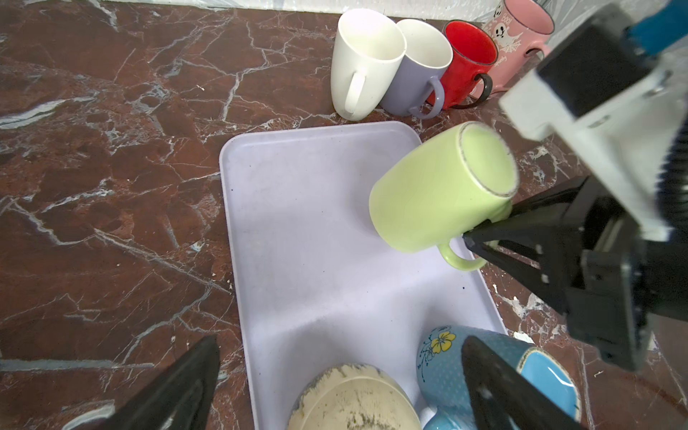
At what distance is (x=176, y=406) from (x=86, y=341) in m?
0.211

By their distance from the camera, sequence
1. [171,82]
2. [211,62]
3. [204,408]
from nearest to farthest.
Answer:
[204,408] → [171,82] → [211,62]

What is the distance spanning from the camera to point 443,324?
0.890 feet

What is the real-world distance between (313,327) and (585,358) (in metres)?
0.342

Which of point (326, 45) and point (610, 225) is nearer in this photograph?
point (610, 225)

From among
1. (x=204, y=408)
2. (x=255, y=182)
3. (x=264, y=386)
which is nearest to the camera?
(x=204, y=408)

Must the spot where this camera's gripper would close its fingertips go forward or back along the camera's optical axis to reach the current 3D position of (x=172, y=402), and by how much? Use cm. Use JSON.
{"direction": "back", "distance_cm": 2.4}

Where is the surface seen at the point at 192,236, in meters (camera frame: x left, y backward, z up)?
(0.155, -0.248, -0.021)

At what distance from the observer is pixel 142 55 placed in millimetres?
315

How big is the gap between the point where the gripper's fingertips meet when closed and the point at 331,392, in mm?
93

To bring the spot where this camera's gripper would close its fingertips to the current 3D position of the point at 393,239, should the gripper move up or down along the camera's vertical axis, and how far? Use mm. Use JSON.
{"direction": "up", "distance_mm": 29}

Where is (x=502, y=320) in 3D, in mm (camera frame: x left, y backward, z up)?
(-193, -292, -121)

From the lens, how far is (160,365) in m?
0.205

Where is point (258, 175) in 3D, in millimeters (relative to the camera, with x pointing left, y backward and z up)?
(100, -286, 43)

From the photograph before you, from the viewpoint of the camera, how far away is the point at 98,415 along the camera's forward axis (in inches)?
7.33

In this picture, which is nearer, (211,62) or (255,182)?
(255,182)

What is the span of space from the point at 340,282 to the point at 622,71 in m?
0.235

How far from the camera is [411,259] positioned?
29.1cm

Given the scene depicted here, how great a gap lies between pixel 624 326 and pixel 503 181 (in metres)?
0.093

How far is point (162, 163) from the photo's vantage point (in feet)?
0.882

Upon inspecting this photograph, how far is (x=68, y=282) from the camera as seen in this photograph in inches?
8.34

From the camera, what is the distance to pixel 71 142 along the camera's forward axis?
0.837 feet

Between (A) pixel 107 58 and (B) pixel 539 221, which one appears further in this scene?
(A) pixel 107 58

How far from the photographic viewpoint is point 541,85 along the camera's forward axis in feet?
0.374

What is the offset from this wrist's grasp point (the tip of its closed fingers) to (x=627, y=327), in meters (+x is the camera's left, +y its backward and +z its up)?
(-0.129, -0.015, 0.003)

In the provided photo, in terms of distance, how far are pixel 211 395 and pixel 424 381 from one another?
0.209m

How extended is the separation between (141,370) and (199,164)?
0.191 m
